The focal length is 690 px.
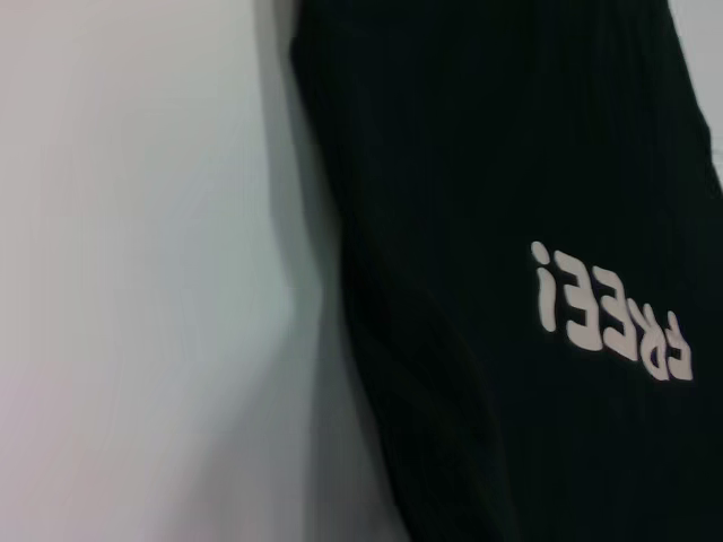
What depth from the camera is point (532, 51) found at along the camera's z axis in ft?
1.399

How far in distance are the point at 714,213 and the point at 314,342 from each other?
18.81 inches

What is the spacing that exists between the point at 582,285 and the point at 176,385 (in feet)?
0.827

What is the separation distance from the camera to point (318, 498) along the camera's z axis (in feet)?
0.686

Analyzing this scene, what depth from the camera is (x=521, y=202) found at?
356 mm

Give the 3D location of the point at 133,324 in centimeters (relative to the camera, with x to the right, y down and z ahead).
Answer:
(-5.9, 1.3, 18.7)

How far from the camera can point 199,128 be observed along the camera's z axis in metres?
0.226

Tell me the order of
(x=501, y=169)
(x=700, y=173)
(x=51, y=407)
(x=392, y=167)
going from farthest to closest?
(x=700, y=173) → (x=501, y=169) → (x=392, y=167) → (x=51, y=407)

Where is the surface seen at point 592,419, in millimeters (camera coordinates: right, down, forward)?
(114, 69, 330)

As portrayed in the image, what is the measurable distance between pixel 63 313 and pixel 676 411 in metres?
0.351

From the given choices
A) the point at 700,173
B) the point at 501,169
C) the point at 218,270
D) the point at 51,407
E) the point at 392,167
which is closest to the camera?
the point at 51,407

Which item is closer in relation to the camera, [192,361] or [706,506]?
[192,361]

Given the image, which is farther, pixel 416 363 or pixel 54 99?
pixel 416 363

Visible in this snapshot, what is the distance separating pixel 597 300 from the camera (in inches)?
14.87

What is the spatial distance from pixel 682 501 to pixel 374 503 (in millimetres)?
228

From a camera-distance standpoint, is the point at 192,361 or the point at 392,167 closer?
the point at 192,361

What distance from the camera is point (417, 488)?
0.226m

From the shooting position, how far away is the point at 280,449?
8.10 inches

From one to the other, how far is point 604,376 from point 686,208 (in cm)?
24.5

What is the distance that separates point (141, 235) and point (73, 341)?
0.125ft

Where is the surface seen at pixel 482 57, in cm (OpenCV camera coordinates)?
(7.1, -12.0, 37.9)

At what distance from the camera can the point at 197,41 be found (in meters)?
0.239

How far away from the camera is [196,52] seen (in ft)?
0.776
